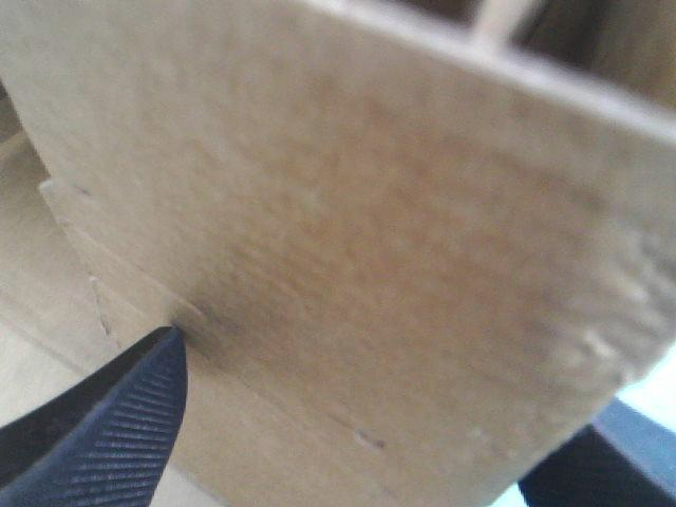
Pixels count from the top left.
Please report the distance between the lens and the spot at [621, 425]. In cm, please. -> approximately 8.2 cm
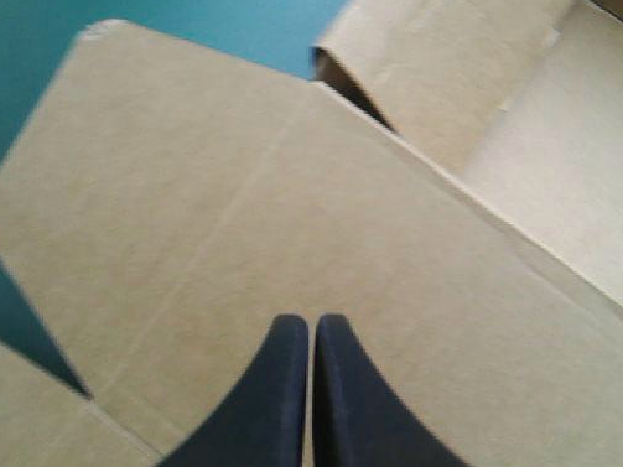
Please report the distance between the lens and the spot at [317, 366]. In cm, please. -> approximately 10.4 cm
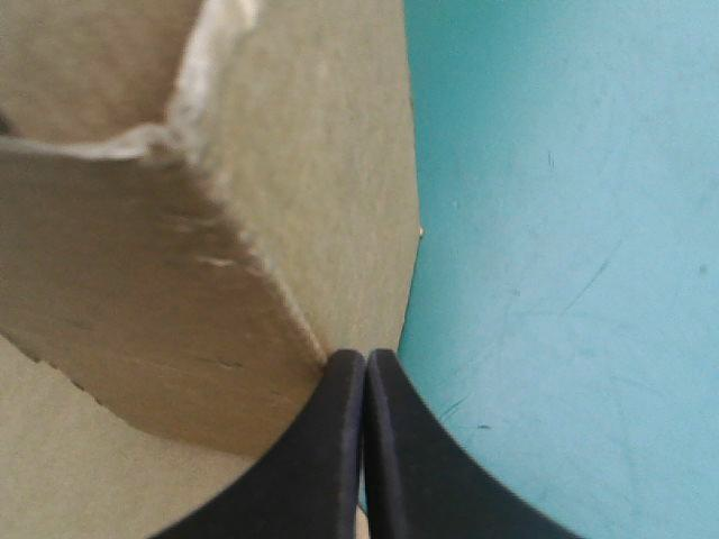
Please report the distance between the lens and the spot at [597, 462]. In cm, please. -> approximately 20.5 cm
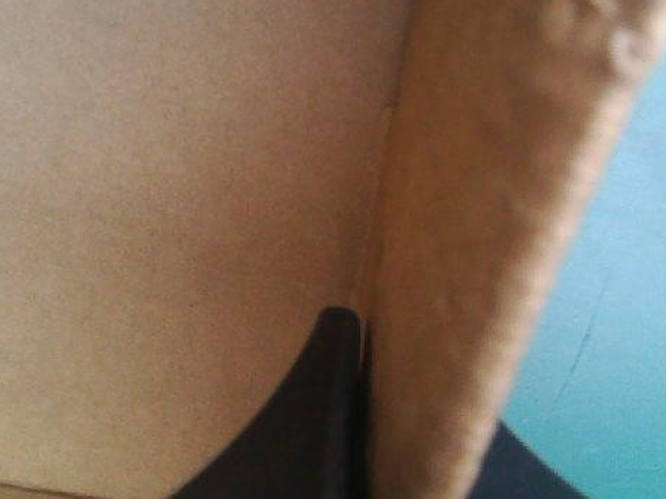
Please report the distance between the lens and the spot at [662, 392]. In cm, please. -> approximately 20.7 cm
